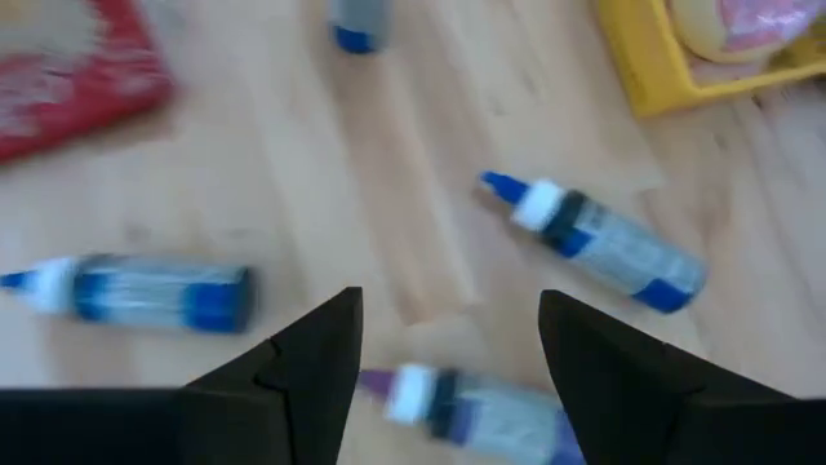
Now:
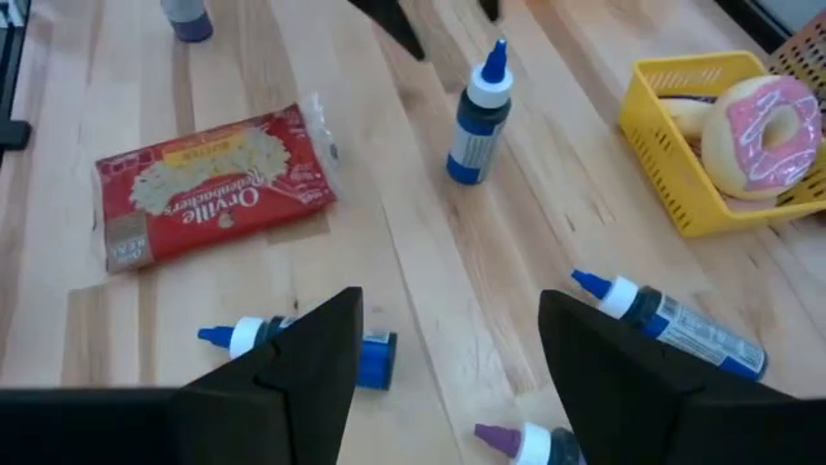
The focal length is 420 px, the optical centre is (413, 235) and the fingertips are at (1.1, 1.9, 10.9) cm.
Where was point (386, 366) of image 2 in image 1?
[239, 306]
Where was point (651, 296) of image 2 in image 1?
[573, 204]
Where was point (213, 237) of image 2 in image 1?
[11, 148]
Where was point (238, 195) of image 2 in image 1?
[35, 87]
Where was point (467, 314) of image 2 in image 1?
[355, 229]
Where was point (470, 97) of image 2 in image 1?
out of view
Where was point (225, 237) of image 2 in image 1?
[25, 148]
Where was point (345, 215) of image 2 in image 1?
[193, 106]
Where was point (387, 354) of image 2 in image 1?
[239, 294]
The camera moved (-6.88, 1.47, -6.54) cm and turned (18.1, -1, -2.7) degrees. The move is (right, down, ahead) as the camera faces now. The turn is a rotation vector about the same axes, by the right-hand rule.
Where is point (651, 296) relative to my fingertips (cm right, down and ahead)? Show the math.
In image 1: (573, 204)
Lens distortion: small
Corrected for the turn = (573, 204) rotated by (-18.1, 1, 2.7) degrees = (585, 347)
Parallax in x = 585 - 651 = -66 px
Pixels from centre = 585 - 413 = 172 px
Depth = (focal length * move right - pixels from centre * move ahead) / parallax = (420 * (-6.88) - 172 * (-6.54)) / (-66) = (-2889.6 - (-1124.88)) / (-66) = -1764.72 / (-66) = 26.7 cm
Right of the camera = (x - centre x) * depth / focal length = (651 - 413) * 26.7 / 420 = 15.1 cm
Down from the camera = (y - centre y) * depth / focal length = (296 - 235) * 26.7 / 420 = 3.9 cm
From the fingertips = (right, down, depth) - fingertips = (15.1, 3.9, 26.7) - (1.1, 1.9, 10.9) = (14.0, 2.0, 15.8) cm
Between the fingers? no
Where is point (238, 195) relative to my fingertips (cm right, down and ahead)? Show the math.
In image 1: (35, 87)
Lens distortion: small
Corrected for the turn = (35, 87) rotated by (-18.1, 1, 2.7) degrees = (75, 211)
Parallax in x = 75 - 238 = -163 px
Pixels from centre = 75 - 413 = -338 px
Depth = (focal length * move right - pixels from centre * move ahead) / parallax = (420 * (-6.88) - (-338) * (-6.54)) / (-163) = (-2889.6 - 2210.52) / (-163) = -5100.12 / (-163) = 31.3 cm
Right of the camera: about -13.2 cm
Down from the camera: about -3.0 cm
From the fingertips = (right, down, depth) - fingertips = (-13.2, -3.0, 31.3) - (1.1, 1.9, 10.9) = (-14.3, -4.9, 20.4) cm
Between the fingers? no
